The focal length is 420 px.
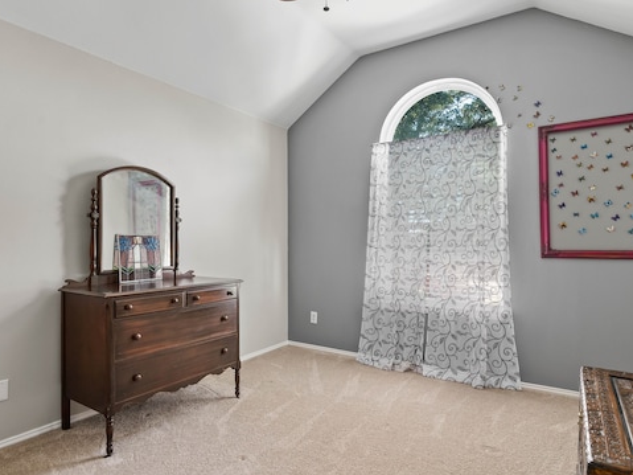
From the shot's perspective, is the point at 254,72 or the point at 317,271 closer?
the point at 254,72

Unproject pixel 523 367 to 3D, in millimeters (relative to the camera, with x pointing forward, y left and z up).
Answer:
(3373, -1628, -1016)

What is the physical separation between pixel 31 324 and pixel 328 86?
333 centimetres

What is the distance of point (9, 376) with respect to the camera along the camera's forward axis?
2.35 metres

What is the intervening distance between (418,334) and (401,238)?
2.82 feet

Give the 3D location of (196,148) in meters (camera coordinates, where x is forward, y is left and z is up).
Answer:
(3.52, 1.03, 0.76)

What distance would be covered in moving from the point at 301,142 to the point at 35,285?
2859mm

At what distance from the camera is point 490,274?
3434 millimetres

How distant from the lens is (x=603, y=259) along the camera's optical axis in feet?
10.1

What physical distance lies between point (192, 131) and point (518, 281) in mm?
2931

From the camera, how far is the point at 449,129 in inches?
151

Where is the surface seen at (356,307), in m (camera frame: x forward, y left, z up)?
(4.18, -0.39, -0.69)

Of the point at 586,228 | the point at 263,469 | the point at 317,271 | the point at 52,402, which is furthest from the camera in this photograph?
the point at 317,271

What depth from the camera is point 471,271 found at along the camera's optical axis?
11.5 feet

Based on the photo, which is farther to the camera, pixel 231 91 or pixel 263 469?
pixel 231 91

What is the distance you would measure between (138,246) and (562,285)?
10.3ft

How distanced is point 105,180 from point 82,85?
2.09ft

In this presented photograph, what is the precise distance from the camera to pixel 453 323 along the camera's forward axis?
3.60 meters

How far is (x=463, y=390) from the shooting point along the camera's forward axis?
3.26 m

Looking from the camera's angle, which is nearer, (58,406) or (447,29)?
(58,406)

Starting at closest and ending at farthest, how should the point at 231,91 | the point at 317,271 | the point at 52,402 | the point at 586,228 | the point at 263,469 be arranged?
1. the point at 263,469
2. the point at 52,402
3. the point at 586,228
4. the point at 231,91
5. the point at 317,271

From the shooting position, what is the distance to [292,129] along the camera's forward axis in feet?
15.0

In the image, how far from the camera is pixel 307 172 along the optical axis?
14.6ft
